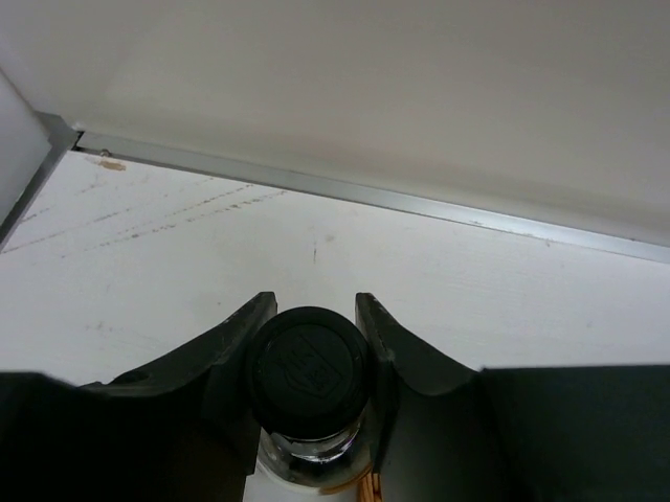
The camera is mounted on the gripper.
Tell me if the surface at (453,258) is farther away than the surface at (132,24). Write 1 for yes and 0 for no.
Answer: 1
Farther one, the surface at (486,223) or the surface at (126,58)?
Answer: The surface at (486,223), I'd say.
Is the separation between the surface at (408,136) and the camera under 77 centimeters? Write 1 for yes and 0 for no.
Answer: 1
